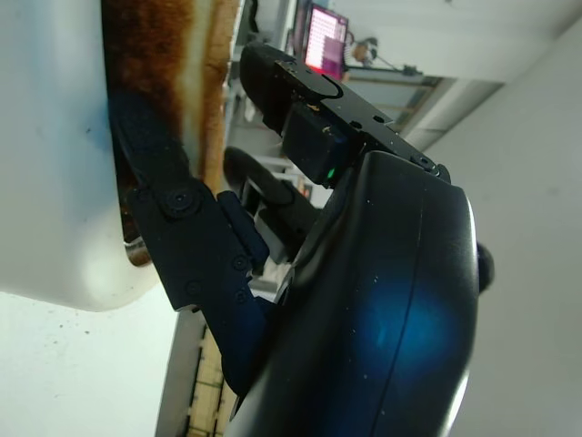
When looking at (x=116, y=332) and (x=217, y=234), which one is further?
(x=116, y=332)

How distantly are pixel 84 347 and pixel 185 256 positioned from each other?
33.7cm

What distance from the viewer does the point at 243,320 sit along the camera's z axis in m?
0.07

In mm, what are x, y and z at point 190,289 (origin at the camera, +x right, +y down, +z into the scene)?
(-23, 19, 69)

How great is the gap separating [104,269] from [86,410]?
1.176 feet

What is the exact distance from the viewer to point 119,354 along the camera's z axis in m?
0.37

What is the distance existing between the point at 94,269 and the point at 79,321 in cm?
27.8

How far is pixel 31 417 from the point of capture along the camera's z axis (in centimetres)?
24.5

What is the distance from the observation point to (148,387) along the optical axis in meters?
0.46

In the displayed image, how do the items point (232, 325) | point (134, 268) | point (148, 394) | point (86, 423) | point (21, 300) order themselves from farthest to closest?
point (148, 394)
point (86, 423)
point (21, 300)
point (134, 268)
point (232, 325)

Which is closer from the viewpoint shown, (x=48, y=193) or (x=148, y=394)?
(x=48, y=193)

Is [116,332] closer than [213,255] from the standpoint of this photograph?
No

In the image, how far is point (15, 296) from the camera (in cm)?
22.3

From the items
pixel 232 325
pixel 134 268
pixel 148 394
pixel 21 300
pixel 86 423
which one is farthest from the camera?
pixel 148 394

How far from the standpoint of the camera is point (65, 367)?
0.28 m

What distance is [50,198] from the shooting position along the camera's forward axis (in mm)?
78

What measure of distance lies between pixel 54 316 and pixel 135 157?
283mm

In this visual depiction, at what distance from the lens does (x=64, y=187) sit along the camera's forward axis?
0.08 metres

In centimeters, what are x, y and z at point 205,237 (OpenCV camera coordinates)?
(-2.1, 0.6, 7.4)

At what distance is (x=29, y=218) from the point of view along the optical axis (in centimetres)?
8.1

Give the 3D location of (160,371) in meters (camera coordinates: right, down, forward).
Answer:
(-0.220, 0.288, 0.496)

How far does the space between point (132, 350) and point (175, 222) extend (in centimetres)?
42.8

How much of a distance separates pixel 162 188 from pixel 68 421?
381mm
